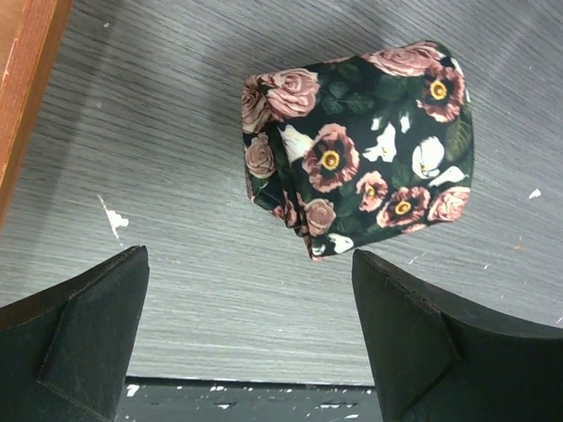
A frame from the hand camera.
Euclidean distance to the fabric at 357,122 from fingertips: 6.5 cm
